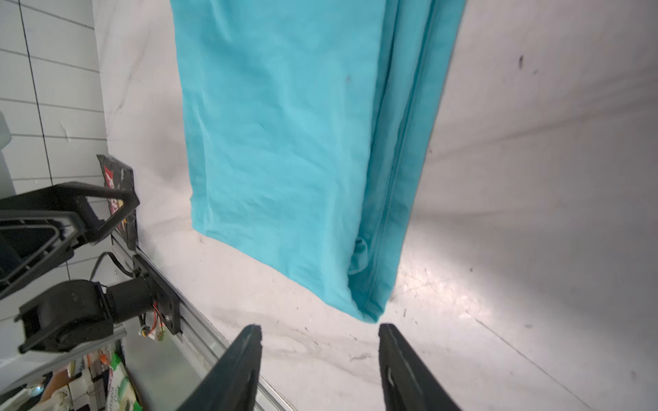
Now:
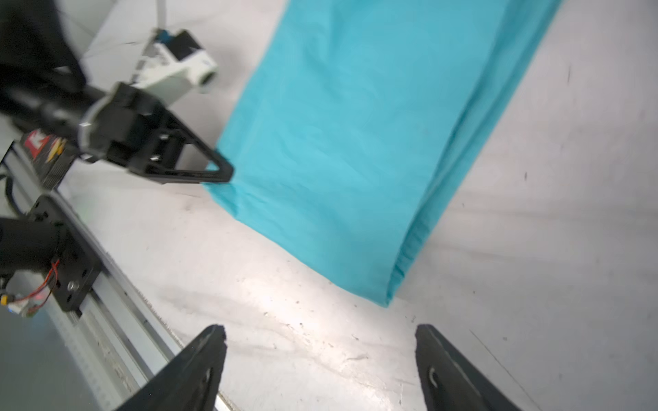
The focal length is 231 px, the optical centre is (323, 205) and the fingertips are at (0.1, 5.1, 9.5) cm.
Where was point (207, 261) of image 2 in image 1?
[227, 282]
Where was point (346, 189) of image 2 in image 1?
[306, 186]
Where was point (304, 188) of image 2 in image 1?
[267, 199]
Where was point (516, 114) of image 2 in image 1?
out of view
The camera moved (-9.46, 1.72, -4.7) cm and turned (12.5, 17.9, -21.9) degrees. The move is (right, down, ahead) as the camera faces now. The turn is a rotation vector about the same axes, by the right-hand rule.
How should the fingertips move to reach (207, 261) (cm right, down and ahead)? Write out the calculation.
Same point in image 1: (227, 282)
Lens distortion: small
Without the rotation = (227, 282) rotated by (-12.5, -17.9, 21.9) degrees = (67, 295)
Parallax in x = 67 - 207 = -140 px
Pixels from centre = 67 - 323 = -256 px
Depth = (focal length * move right - pixels from centre * move ahead) / parallax = (231 * (-9.46) - (-256) * (-4.7)) / (-140) = (-2185.26 - 1203.2) / (-140) = -3388.46 / (-140) = 24.2 cm
Right of the camera ≈ -12.1 cm
Down from the camera ≈ 5.5 cm
From the fingertips = (right, down, depth) - fingertips = (-12.1, 5.5, 24.2) - (0.1, 5.1, 9.5) = (-12.2, 0.4, 14.7) cm
Between the fingers? no
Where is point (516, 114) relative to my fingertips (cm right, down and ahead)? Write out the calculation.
Same point in image 1: out of view, so can't triangulate
Depth ≈ 19.0 cm
Right of the camera ≈ 16.0 cm
Down from the camera ≈ -7.0 cm
From the fingertips = (right, down, depth) - fingertips = (16.0, -7.0, 19.0) - (0.1, 5.1, 9.5) = (15.9, -12.1, 9.5) cm
Between the fingers? no
